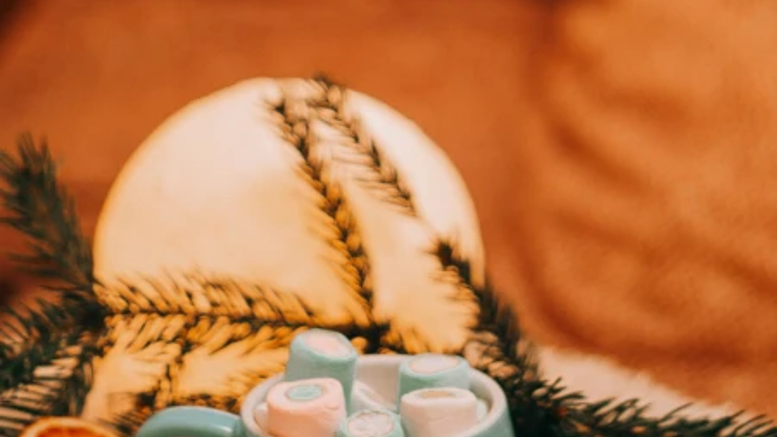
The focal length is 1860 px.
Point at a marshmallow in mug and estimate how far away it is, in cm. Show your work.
Location: (306, 411)
Edges: (266, 413), (346, 410)
Size in the image = √((346 - 266)² + (413 - 410)²) = 80 px
Real size ≈ 2.5 cm
Depth = focal length · real size / size in the image = 1860 · 2.5 / 80 = 58.1 cm
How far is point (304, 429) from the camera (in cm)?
57.1
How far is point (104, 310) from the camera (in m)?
0.64
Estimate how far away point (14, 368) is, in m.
0.64
